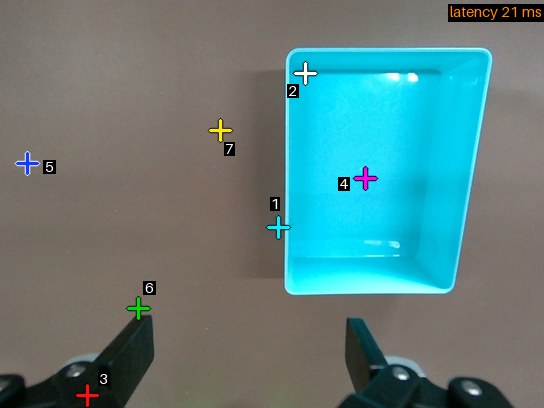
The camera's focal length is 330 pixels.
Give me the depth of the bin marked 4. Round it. 21 in
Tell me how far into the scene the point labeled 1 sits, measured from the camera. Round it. 22 in
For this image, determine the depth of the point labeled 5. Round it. 20 in
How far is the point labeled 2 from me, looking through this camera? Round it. 19 in
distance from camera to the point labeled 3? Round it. 4 in
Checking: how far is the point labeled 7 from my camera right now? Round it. 20 in
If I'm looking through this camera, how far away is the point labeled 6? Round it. 23 in
